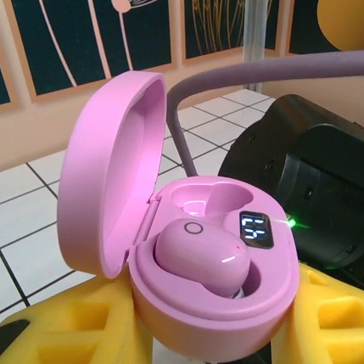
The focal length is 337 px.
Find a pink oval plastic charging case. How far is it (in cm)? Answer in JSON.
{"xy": [106, 177], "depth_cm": 5.4}
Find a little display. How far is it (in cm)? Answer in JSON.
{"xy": [256, 229], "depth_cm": 8.8}
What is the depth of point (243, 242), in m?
0.08
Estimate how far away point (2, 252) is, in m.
0.42
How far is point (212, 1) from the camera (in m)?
0.79
